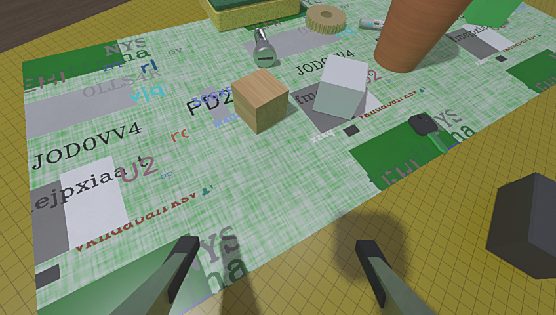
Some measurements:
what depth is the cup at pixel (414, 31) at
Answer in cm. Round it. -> It's about 20 centimeters away.
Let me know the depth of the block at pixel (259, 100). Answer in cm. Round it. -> The camera is 17 centimeters from the block at pixel (259, 100).
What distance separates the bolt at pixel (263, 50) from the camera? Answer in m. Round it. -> About 0.22 meters from the camera.
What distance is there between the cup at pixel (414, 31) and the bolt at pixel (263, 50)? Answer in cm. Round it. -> 14 centimeters
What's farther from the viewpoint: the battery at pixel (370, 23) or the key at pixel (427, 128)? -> I'd go with the battery.
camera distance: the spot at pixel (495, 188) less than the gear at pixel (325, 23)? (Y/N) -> Y
